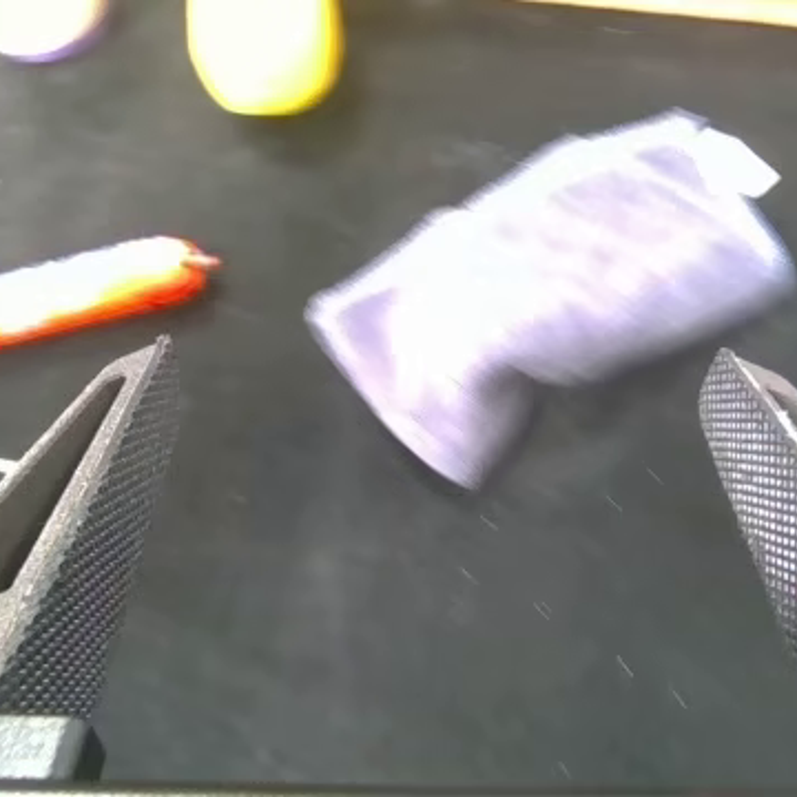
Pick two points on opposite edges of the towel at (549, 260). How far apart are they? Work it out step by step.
Real size ≈ 8.8 cm
Endpoints: (499, 179), (617, 371)
Apparent size = √((617 − 499)² + (371 − 179)²) = 225 px
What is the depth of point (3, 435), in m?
0.31
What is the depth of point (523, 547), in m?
0.27
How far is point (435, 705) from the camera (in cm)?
25.4
